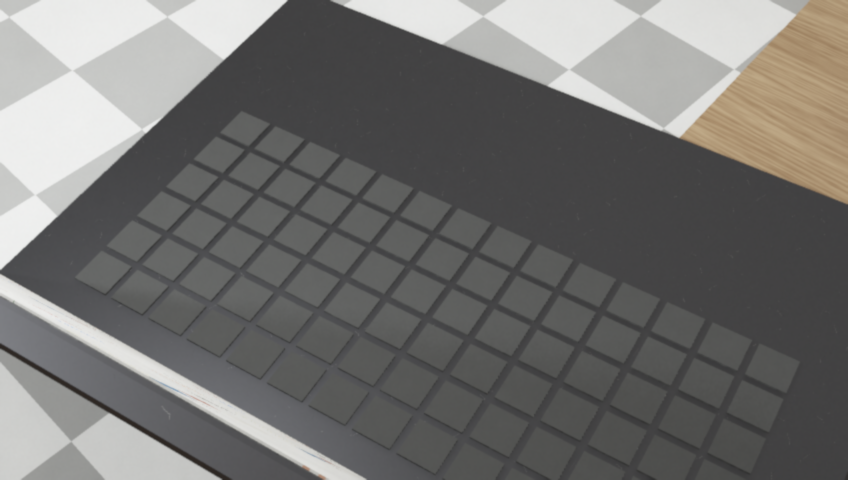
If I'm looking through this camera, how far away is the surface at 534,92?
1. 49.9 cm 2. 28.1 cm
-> 1
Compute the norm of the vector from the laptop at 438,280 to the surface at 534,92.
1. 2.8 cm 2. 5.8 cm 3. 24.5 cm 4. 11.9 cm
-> 4
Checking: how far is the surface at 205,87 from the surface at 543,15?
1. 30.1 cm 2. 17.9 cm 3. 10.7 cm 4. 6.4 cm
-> 2
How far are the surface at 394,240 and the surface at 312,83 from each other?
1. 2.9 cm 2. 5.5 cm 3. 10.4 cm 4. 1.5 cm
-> 3
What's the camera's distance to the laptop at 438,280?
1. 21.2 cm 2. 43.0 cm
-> 2
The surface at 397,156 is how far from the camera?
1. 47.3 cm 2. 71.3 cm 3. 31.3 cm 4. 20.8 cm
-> 1
